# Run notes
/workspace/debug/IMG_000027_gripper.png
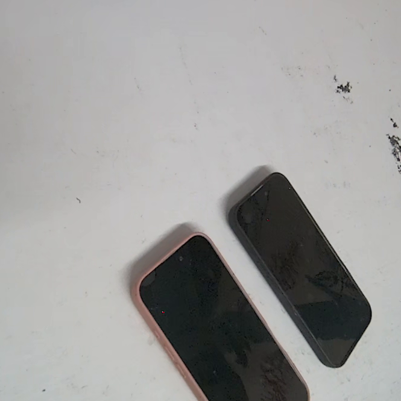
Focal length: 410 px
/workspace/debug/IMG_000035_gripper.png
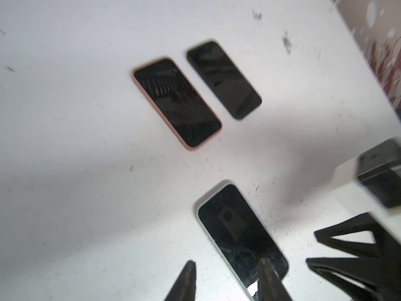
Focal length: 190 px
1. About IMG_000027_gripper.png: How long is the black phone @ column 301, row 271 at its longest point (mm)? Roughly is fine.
Around 149 mm.
